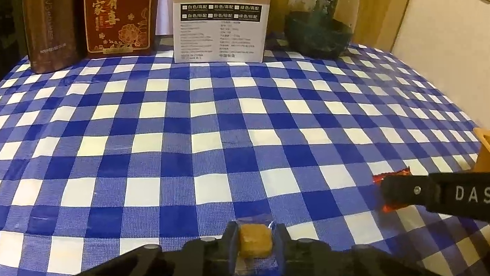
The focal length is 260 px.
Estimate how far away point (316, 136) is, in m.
0.259
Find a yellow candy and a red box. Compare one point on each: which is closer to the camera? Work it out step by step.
Yellow candy: pixel (253, 241), depth ≈ 13.7 cm
Red box: pixel (118, 3), depth ≈ 27.7 cm
Compare the depths: 13.7 < 27.7
Closer to the camera: yellow candy
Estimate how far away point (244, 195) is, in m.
0.194
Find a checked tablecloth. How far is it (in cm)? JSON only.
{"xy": [230, 112], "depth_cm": 26.8}
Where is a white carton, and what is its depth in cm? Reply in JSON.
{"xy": [223, 10], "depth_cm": 30.1}
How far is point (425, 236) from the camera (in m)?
0.184
